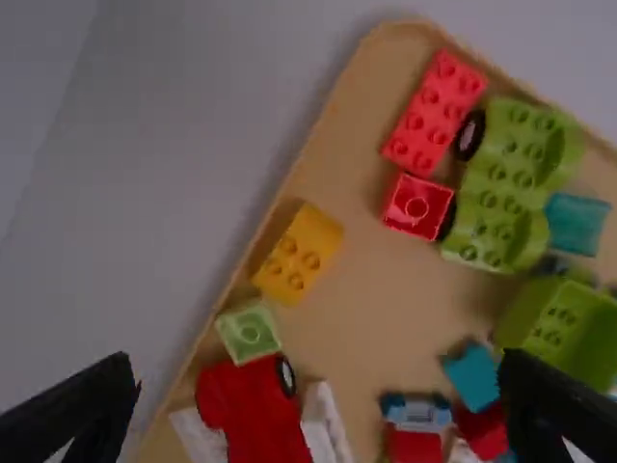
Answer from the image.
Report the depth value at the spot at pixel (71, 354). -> 26.7cm.
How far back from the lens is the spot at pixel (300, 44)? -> 21.7cm.
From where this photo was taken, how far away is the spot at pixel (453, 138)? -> 21.9cm.
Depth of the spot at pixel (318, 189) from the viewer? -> 23.5cm.
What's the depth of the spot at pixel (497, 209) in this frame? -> 21.3cm.
